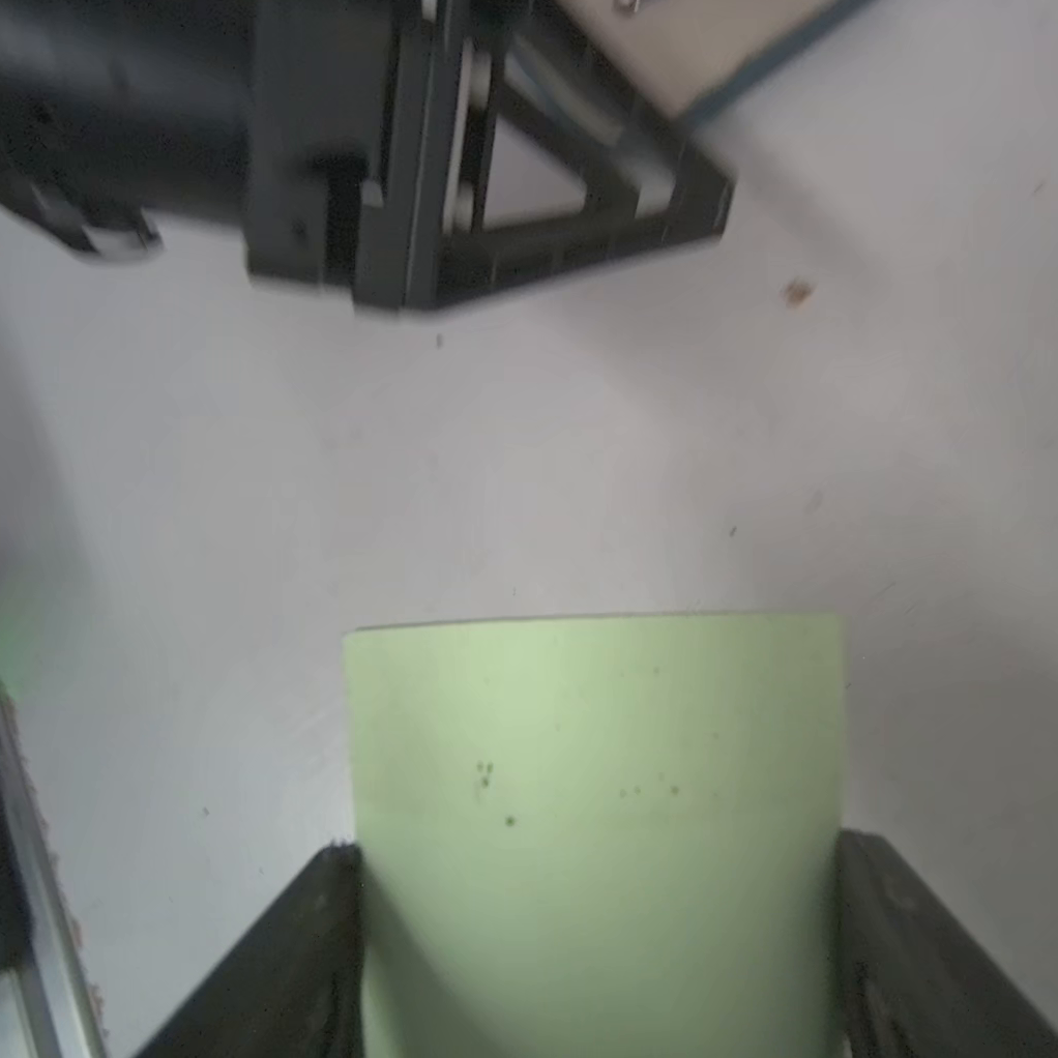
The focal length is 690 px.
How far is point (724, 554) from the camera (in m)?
0.23
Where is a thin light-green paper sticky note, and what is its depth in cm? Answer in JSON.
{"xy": [597, 770], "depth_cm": 7.0}
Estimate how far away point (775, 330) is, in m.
0.25
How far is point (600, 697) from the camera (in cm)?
7.1
